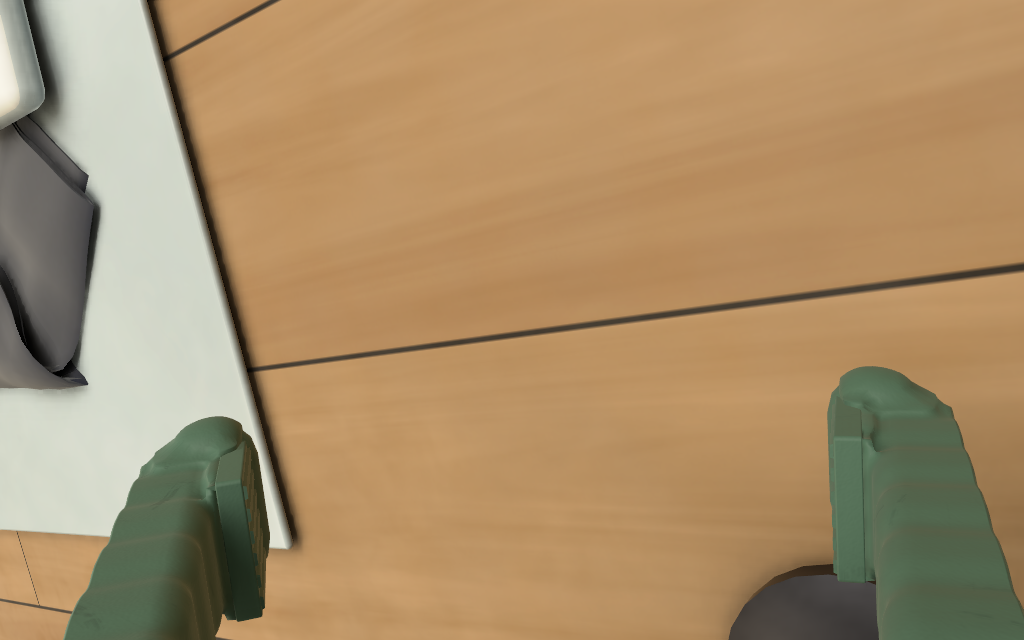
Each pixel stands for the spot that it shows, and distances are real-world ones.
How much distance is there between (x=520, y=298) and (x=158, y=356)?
247 millimetres

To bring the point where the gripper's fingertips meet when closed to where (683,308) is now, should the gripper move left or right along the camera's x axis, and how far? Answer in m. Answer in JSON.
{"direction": "right", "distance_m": 0.051}

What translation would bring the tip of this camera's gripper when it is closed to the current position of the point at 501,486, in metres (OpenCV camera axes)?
(-0.012, 0.032, 0.146)

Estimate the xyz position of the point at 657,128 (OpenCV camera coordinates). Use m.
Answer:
(0.048, -0.064, 0.299)

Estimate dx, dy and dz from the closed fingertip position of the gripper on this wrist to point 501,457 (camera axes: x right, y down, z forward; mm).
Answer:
(-12, 19, 142)

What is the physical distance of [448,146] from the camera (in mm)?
352

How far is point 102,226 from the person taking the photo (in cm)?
49.7

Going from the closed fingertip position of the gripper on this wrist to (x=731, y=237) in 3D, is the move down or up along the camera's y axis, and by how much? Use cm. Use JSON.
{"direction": "up", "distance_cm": 6.5}

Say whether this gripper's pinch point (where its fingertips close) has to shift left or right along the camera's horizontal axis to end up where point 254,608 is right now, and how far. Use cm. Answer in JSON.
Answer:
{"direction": "left", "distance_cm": 6.4}

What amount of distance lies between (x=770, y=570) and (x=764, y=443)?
0.05m

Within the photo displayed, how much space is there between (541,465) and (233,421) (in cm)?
16.3

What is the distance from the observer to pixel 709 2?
10.99 inches

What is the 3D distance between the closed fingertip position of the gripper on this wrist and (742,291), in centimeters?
10.4

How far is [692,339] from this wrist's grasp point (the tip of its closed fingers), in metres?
0.10

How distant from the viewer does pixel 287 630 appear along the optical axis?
0.49 meters

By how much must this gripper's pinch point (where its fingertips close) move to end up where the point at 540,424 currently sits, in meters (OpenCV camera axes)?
(0.004, 0.004, 0.126)

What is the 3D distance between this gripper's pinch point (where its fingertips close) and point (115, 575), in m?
0.11

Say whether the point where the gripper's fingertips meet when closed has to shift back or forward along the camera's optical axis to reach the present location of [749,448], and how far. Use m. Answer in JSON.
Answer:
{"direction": "forward", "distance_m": 0.075}

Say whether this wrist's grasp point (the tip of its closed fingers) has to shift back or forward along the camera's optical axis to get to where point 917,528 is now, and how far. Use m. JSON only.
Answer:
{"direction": "back", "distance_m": 0.085}

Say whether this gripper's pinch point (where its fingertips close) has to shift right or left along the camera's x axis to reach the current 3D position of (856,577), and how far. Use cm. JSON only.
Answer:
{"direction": "right", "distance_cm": 6.5}
